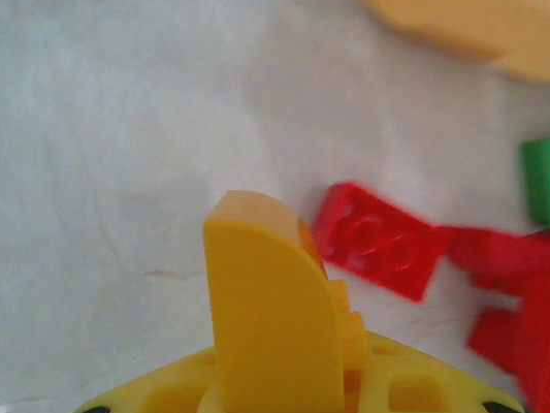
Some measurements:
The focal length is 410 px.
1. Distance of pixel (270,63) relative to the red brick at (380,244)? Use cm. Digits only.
8.5
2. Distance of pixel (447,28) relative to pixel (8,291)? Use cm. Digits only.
18.8
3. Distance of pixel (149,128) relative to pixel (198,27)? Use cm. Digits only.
4.4
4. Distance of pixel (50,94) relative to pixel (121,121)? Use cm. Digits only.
2.5
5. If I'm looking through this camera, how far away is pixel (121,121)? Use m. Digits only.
0.152
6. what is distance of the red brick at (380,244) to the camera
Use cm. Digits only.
15.4
